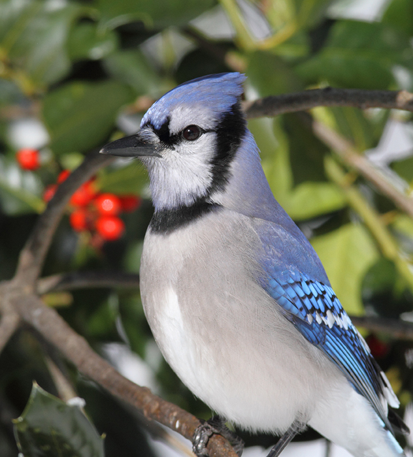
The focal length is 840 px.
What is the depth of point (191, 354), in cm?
33.5
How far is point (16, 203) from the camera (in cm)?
44.6
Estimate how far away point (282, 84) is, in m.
0.400
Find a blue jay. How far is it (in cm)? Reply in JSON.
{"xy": [247, 282], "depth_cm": 33.4}
